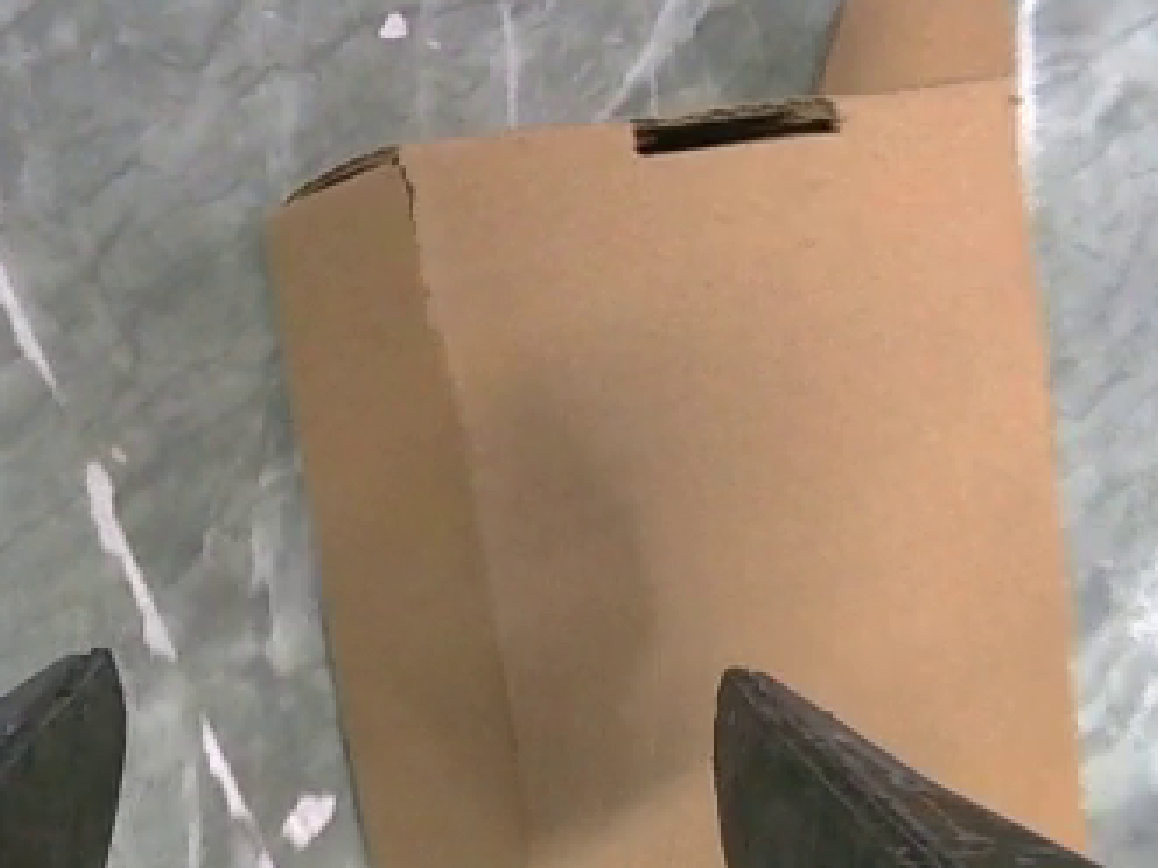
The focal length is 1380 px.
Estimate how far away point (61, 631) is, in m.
0.196
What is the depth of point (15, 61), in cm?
18.8
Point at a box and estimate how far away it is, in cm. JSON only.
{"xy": [669, 400], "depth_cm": 16.8}
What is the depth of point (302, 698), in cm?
21.0
